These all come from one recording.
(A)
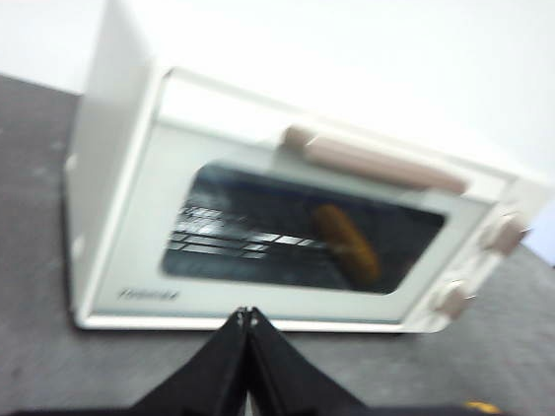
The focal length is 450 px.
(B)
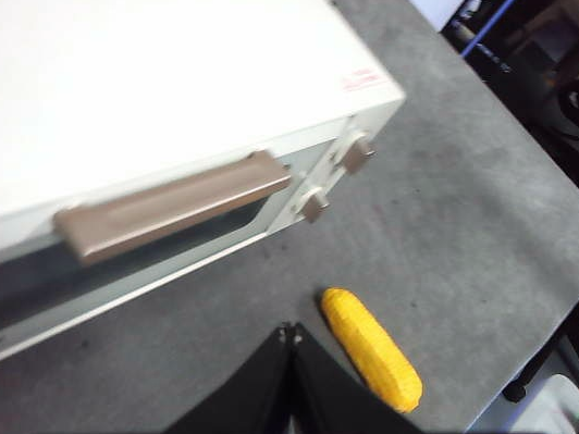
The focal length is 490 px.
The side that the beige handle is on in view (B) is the left.
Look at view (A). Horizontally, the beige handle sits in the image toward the right.
